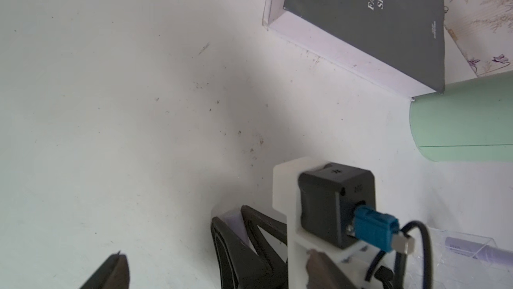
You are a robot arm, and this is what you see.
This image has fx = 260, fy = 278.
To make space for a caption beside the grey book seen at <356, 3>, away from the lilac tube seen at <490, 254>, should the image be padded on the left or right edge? Left.
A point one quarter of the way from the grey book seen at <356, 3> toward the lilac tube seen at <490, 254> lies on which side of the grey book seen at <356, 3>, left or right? Right.
